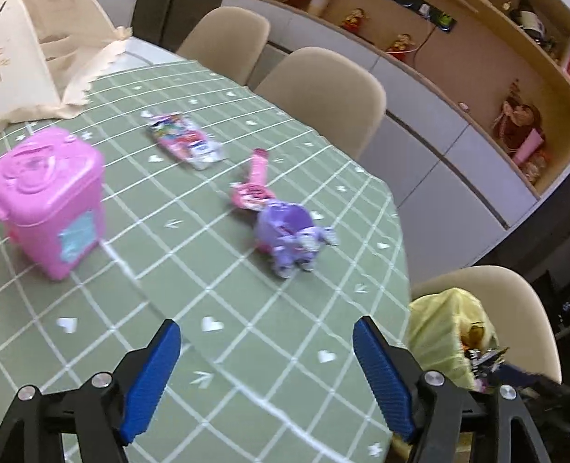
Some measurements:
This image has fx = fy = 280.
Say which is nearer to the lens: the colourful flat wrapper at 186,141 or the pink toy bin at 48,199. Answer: the pink toy bin
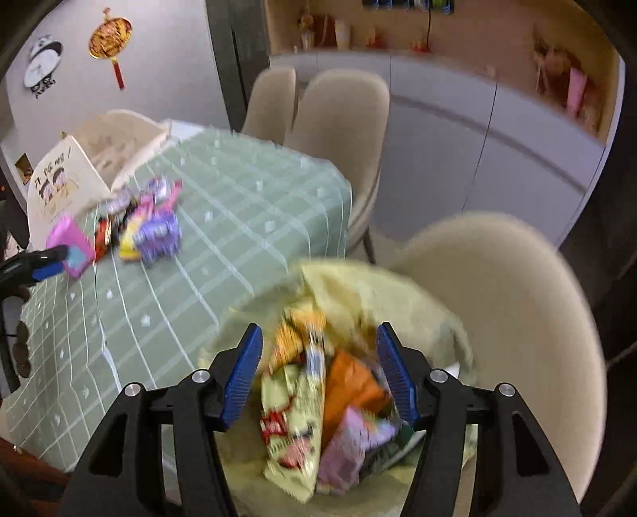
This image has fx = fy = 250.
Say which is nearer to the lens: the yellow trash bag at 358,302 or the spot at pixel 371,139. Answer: the yellow trash bag at 358,302
